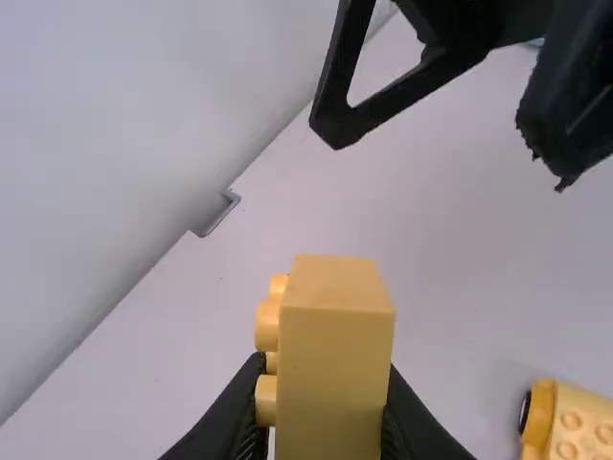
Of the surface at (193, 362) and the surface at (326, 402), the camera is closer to the surface at (326, 402).
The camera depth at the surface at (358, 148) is 17 inches.
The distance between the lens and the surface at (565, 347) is 10 inches.
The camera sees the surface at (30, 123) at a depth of 12 inches.
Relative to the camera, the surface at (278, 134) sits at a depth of 20 inches.
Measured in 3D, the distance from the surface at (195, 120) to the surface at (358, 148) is 7 inches.
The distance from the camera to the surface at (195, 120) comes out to 16 inches.
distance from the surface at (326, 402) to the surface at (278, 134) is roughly 19 inches
